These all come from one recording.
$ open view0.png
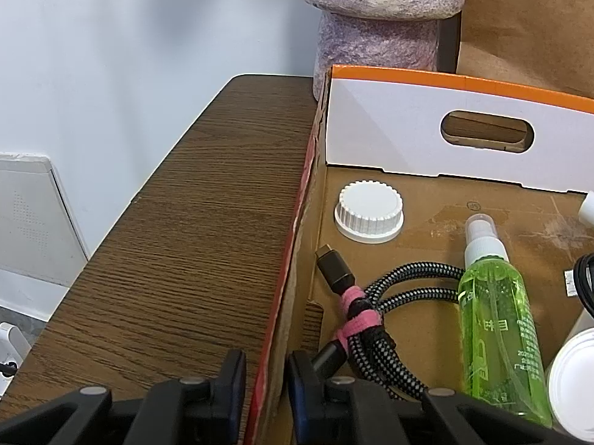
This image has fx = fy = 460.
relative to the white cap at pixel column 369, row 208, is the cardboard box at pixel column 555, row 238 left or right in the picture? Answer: right
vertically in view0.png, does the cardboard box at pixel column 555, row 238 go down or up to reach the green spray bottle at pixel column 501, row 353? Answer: down
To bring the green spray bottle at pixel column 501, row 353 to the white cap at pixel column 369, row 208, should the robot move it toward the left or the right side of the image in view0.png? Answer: left
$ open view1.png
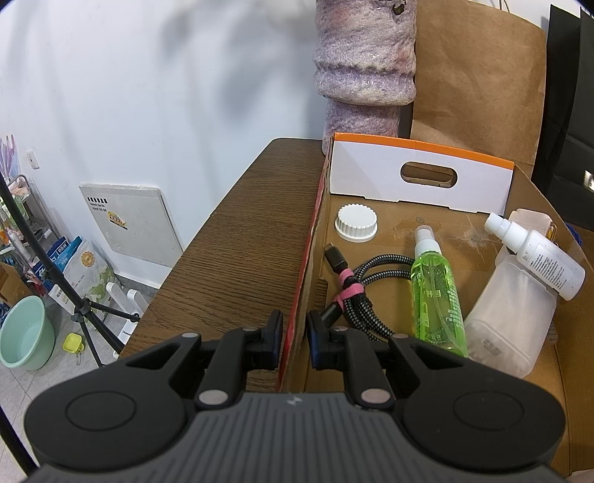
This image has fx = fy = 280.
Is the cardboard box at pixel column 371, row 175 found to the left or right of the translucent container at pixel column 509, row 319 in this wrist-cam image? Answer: left
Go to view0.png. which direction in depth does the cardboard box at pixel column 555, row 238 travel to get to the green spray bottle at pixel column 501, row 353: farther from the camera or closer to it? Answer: closer
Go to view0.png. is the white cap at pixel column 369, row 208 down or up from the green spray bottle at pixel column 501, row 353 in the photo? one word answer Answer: up
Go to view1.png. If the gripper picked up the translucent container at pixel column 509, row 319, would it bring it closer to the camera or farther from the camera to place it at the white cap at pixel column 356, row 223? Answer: farther
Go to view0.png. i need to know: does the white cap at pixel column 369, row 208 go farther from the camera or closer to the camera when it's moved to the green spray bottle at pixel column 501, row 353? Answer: closer
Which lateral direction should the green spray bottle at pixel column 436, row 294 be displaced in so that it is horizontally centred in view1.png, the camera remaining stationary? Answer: left
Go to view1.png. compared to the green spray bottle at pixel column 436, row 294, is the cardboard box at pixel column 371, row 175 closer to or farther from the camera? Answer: farther
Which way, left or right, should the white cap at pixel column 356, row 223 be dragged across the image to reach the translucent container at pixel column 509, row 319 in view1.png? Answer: right
